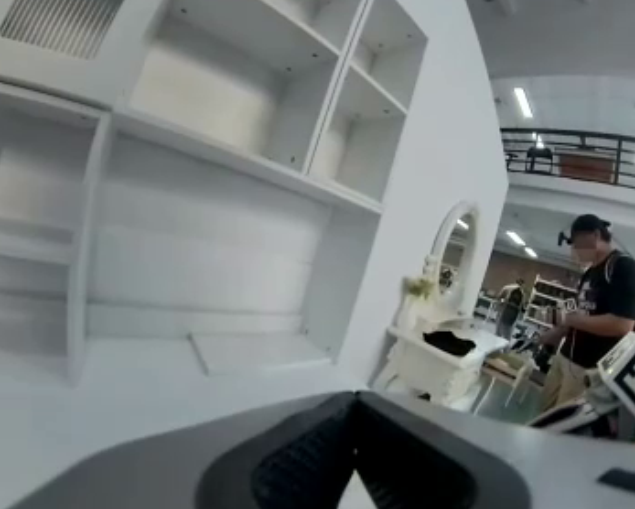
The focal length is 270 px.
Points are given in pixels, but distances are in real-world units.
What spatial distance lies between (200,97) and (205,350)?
0.660 m

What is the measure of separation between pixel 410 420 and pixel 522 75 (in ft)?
19.325

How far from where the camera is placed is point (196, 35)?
1.908 feet

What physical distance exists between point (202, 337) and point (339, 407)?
30.26 inches

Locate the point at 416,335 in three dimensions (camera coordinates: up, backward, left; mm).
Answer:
(-413, -1298, -492)

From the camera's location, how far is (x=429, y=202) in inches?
53.09

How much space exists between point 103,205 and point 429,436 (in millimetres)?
767

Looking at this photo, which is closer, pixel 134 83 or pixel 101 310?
pixel 134 83

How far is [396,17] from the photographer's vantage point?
2.231 ft

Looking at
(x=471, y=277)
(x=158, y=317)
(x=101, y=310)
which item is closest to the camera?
(x=101, y=310)

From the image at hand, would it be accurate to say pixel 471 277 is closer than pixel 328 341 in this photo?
No

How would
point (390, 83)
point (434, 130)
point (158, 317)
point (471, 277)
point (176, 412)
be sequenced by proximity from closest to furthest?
point (176, 412) < point (158, 317) < point (390, 83) < point (434, 130) < point (471, 277)

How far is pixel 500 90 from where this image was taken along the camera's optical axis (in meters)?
4.310

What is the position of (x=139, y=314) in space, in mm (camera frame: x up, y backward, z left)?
(-155, -673, 474)

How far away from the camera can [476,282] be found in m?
2.012

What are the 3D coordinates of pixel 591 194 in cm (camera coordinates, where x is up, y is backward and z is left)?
(86.0, -270.6, -374.9)

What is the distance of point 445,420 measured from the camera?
0.260 feet

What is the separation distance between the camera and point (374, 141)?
839 millimetres

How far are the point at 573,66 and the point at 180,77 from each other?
18.621ft

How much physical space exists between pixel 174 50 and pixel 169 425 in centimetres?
82.7

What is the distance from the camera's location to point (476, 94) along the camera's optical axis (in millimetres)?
1422

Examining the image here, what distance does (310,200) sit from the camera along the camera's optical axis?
915 millimetres

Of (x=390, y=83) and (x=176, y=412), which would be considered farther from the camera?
(x=390, y=83)
